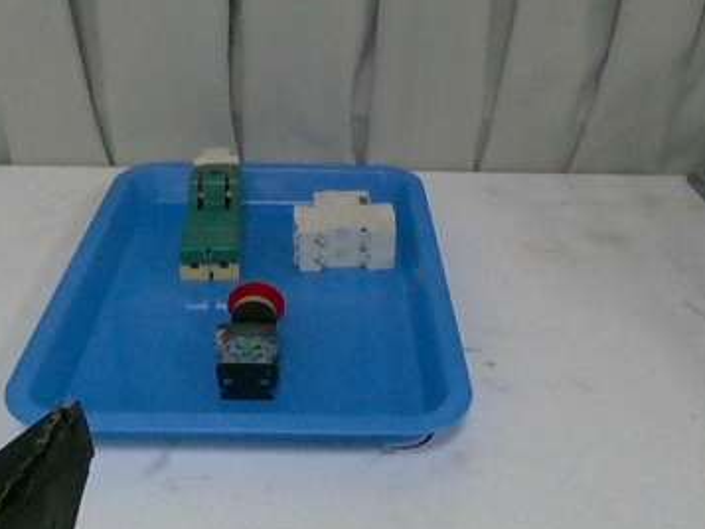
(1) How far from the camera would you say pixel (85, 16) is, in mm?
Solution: Maybe 647 mm.
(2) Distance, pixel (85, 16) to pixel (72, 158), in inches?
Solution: Around 5.1 in.
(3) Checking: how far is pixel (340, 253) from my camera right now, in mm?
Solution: It's about 615 mm away.
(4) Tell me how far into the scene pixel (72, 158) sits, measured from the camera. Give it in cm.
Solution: That's 70.7 cm.
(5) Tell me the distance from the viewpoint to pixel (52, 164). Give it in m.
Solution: Roughly 0.712 m from the viewpoint.
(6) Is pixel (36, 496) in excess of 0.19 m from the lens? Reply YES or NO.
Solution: NO.
